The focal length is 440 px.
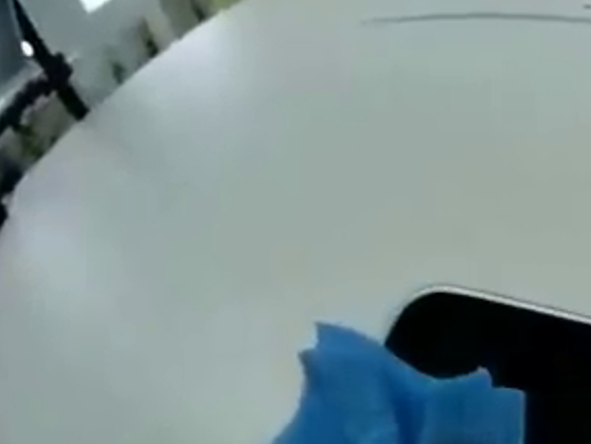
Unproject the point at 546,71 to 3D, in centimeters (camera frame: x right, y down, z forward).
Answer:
(16.6, -10.8, 25.2)

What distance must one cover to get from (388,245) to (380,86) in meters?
0.163

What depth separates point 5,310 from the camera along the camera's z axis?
0.318 metres

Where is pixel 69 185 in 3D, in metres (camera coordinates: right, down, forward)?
(-0.253, -0.045, 0.441)

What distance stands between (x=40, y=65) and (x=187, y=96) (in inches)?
20.74

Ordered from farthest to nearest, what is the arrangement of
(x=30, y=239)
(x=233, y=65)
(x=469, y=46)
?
(x=233, y=65) → (x=30, y=239) → (x=469, y=46)

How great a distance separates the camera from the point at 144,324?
22.5 centimetres

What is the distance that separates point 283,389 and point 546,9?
0.395 metres

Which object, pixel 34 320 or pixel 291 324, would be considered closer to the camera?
pixel 291 324

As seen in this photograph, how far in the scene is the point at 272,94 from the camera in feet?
1.224

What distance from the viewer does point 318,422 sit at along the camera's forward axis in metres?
0.115

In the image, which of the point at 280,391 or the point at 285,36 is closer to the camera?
the point at 280,391

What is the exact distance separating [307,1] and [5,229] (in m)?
0.529

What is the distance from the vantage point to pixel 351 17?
46.9 centimetres

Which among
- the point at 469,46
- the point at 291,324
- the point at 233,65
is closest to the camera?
the point at 291,324

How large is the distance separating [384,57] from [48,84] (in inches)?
28.16

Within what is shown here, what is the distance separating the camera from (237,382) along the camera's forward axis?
0.174m

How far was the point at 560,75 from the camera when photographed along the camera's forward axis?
0.242 metres

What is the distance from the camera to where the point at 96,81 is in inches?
168.17

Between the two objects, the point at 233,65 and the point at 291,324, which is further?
the point at 233,65

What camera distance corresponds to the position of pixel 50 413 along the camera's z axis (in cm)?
20.6

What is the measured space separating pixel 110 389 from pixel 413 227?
0.172m

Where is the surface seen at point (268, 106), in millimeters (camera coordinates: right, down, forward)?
(-24, -96, 356)
